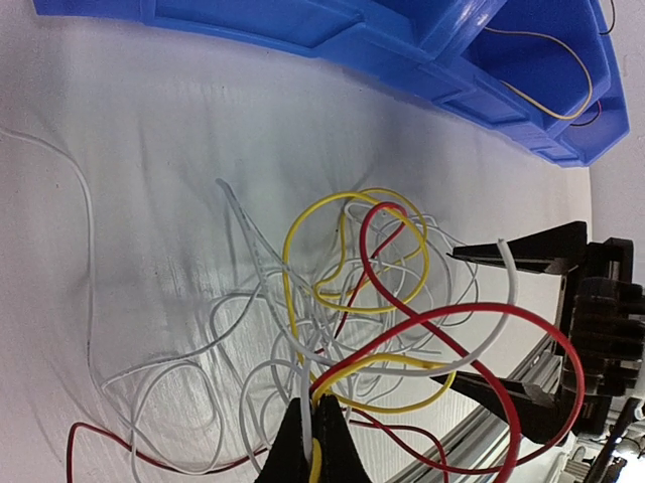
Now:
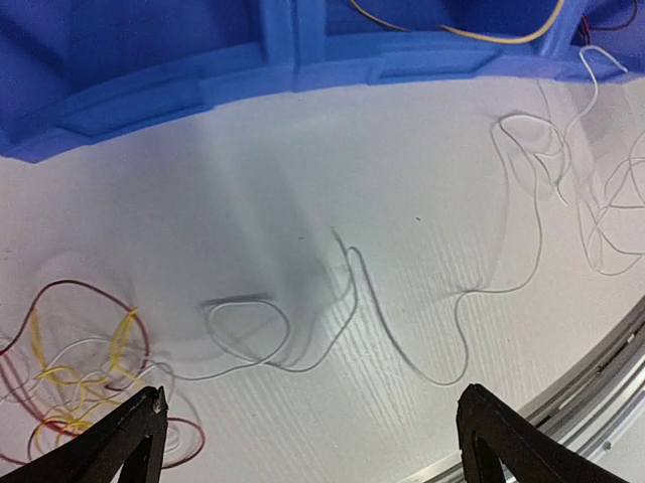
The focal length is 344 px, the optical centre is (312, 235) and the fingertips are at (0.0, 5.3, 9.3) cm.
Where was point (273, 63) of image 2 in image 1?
[420, 47]
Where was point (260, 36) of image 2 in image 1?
[426, 18]
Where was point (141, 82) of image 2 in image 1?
out of view
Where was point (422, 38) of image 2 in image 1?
[495, 85]
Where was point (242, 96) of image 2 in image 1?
[350, 59]
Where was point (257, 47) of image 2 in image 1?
[411, 25]
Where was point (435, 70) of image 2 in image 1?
[477, 113]
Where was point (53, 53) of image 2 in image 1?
out of view
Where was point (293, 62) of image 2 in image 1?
[436, 56]
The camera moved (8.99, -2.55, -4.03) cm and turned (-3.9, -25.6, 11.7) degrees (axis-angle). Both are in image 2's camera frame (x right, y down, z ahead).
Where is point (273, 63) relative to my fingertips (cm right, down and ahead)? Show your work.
Same point in image 1: (420, 47)
Lens distortion: noticeable, but triangulation still works here
Corrected for the turn = (420, 47) rotated by (3.9, 25.6, -11.7) degrees = (579, -86)
Parallax in x = 579 - 273 = 306 px
Pixels from centre = 579 - 312 = 267 px
Depth = (focal length × move right - pixels from centre × move ahead) / parallax = (344 × 8.99 - 267 × (-4.03)) / 306 = (3092.56 - (-1076.01)) / 306 = 4168.57 / 306 = 13.6 cm
Right of the camera ≈ -1.7 cm
Down from the camera ≈ -7.5 cm
Offset = (right, down, depth) - fingertips = (-1.7, -7.5, 13.6) - (0.0, 5.3, 9.3) = (-1.7, -12.8, 4.3) cm
Would the fingertips close on that exact spot? no
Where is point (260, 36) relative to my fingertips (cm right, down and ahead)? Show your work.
Same point in image 1: (426, 18)
Lens distortion: too large to triangulate
Depth ≈ 12.0 cm
Right of the camera ≈ -2.1 cm
Down from the camera ≈ -7.9 cm
Offset = (right, down, depth) - fingertips = (-2.1, -7.9, 12.0) - (0.0, 5.3, 9.3) = (-2.1, -13.2, 2.7) cm
Would the fingertips close on that exact spot? no
